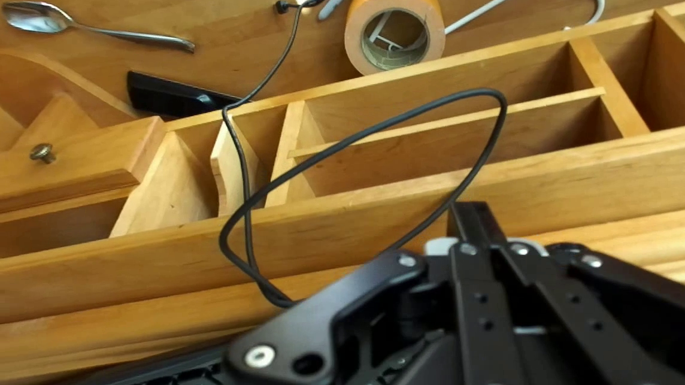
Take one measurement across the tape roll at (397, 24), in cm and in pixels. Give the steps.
Actual size ≈ 11.3 cm
Opposite edges: (344, 37), (441, 15)
Size in pixels = √((441 − 344)² + (37 − 15)²) = 99 px
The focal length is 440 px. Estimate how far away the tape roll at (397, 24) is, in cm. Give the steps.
Depth = focal length × actual size ÷ size in pixels = 440 × 11.3 ÷ 99 = 50.2 cm
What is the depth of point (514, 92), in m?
0.439
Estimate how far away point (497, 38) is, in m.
0.573
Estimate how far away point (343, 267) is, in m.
0.257
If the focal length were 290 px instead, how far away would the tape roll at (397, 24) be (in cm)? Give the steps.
Depth = focal length × actual size ÷ size in pixels = 290 × 11.3 ÷ 99 = 33.1 cm
